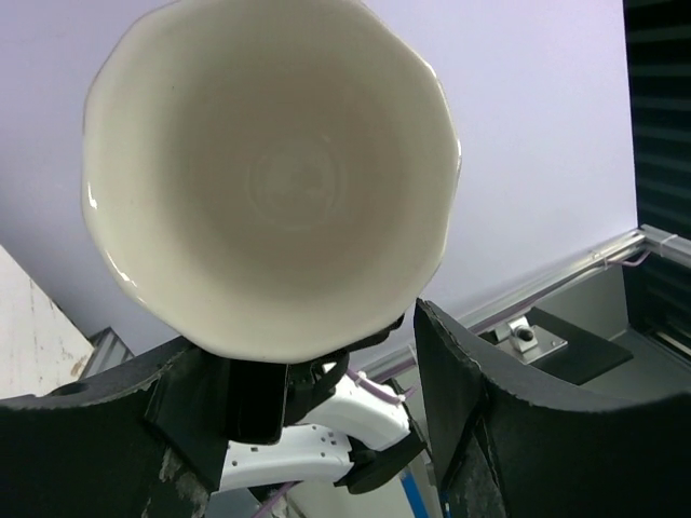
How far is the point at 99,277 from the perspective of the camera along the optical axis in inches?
24.30

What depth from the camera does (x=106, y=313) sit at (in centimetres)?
64.1

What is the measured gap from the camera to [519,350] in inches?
32.07

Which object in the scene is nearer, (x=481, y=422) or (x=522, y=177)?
(x=481, y=422)

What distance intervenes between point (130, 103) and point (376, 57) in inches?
2.24

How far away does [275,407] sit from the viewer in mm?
120

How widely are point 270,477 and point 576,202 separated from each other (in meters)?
0.688

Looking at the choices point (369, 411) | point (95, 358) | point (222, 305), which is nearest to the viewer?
point (222, 305)

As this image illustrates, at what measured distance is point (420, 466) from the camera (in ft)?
2.294

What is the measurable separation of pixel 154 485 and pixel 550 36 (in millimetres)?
760

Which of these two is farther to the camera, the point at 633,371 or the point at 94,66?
the point at 633,371

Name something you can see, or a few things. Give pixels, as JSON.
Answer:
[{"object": "cream-lined cup", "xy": [270, 173]}]

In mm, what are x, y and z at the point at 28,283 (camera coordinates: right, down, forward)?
(-421, 27, 541)

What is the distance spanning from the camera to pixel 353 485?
0.497 meters

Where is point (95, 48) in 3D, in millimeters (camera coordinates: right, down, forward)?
(-315, -263, 510)

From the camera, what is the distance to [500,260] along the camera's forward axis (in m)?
0.782

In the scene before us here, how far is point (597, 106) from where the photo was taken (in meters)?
0.704

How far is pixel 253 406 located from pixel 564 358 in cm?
76.5
